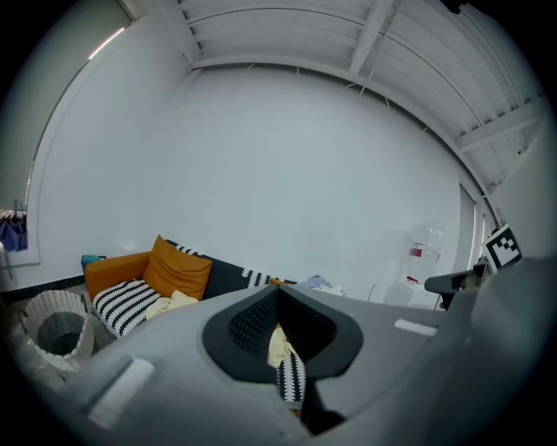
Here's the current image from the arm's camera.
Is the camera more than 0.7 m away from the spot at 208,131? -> Yes
